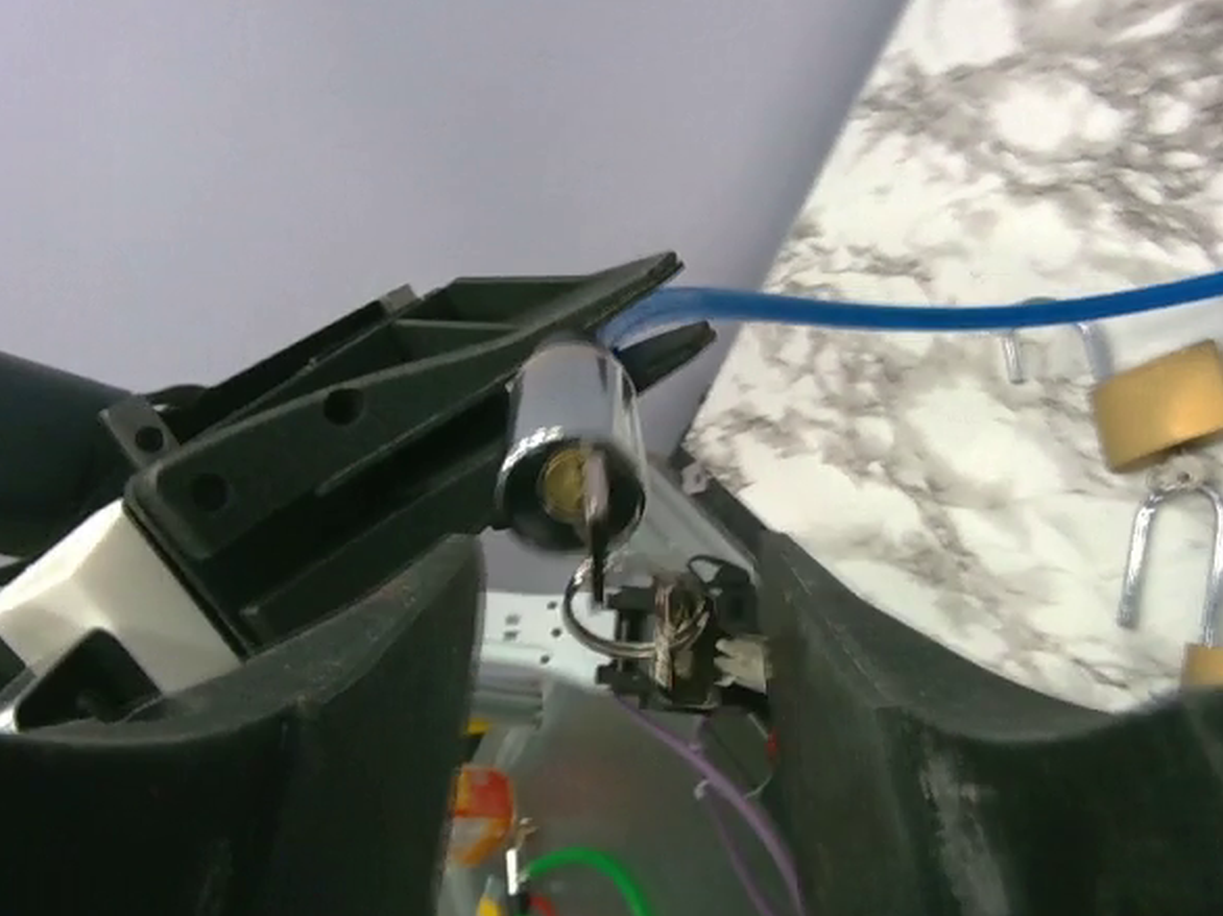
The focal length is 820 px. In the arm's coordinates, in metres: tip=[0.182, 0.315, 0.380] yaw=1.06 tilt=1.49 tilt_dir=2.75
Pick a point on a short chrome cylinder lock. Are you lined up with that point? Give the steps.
Short chrome cylinder lock: at (570, 439)
Where the gripper would land if it went straight down: (619, 555)
Offset right in the image ≈ 0.022 m (measured in the arm's xy plane; from this camera angle, the point appears left of the landing spot)
Offset up in the image ≈ 0.006 m
Image right, in the arm's axes = (cos(yaw), sin(yaw)) = (cos(1.06), sin(1.06)) = (0.489, 0.872)
Image up, in the arm's axes = (-sin(yaw), cos(yaw)) = (-0.872, 0.489)
Move = offset right × image right + offset up × image up = 0.022 × (0.489, 0.872) + 0.006 × (-0.872, 0.489) = (0.006, 0.022) m
Target = tip + move = (0.182, 0.315) + (0.006, 0.022) = (0.188, 0.337) m
Distance to move = √(0.006² + 0.022²) = 0.023 m
Lined up (within 0.02 m)? 0.023 ≥ 0.02, so no
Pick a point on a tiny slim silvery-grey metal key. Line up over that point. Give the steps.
Tiny slim silvery-grey metal key: at (593, 522)
Where the gripper would land if it went straight down: (619, 555)
Offset right in the image ≈ 0.016 m (measured in the arm's xy plane; from this camera angle, the point appears left of the landing spot)
Offset up in the image ≈ -0.005 m (measured in the arm's xy plane; from this camera angle, the point appears above the landing spot)
Image right, in the arm's axes = (cos(yaw), sin(yaw)) = (cos(1.06), sin(1.06)) = (0.489, 0.872)
Image up, in the arm's axes = (-sin(yaw), cos(yaw)) = (-0.872, 0.489)
Move = offset right × image right + offset up × image up = 0.016 × (0.489, 0.872) + (-0.005) × (-0.872, 0.489) = (0.012, 0.012) m
Target = tip + move = (0.182, 0.315) + (0.012, 0.012) = (0.194, 0.327) m
Distance to move = √(0.012² + 0.012²) = 0.017 m
Lined up already (within 0.02 m)? 0.017 < 0.02, so yes
